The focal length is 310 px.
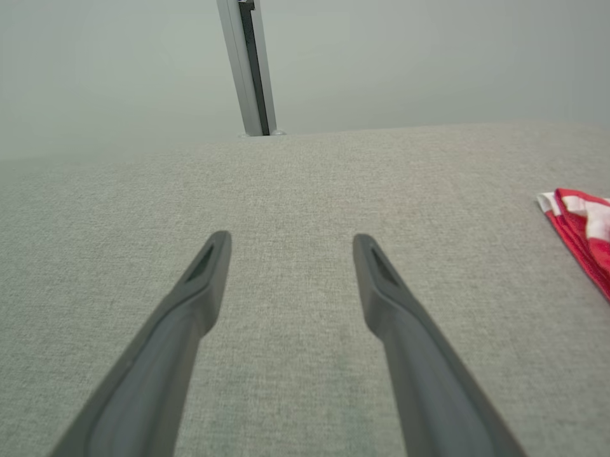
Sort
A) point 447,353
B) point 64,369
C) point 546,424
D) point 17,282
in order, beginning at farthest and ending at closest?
point 17,282
point 64,369
point 546,424
point 447,353

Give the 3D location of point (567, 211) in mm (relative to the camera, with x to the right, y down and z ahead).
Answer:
(168, -11, 199)

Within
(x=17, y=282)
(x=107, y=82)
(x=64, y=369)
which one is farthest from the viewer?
(x=107, y=82)

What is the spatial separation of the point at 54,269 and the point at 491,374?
0.886ft

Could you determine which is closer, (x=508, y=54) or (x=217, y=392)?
(x=217, y=392)

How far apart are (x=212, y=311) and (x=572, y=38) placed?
0.738 meters

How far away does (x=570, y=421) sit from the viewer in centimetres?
12.3

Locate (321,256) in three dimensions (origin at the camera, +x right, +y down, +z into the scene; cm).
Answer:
(1.1, 1.7, 19.7)

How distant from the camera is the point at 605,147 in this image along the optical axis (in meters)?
0.288

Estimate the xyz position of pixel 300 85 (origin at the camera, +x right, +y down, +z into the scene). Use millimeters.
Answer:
(-8, -284, 611)

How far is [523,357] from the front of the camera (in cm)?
14.3

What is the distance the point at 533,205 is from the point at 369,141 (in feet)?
0.549

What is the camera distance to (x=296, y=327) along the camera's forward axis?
0.530 ft

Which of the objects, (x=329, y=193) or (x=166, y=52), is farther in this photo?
(x=166, y=52)

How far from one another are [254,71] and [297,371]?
23.66 inches

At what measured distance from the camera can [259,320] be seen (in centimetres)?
16.6

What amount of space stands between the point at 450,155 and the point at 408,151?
0.124ft

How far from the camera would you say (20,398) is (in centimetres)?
14.3

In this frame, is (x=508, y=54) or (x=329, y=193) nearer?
(x=329, y=193)

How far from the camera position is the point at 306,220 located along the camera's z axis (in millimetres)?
226

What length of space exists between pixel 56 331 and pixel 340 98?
59.4 cm

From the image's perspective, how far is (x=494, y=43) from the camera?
0.538 m

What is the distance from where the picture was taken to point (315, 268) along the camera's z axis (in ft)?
0.624
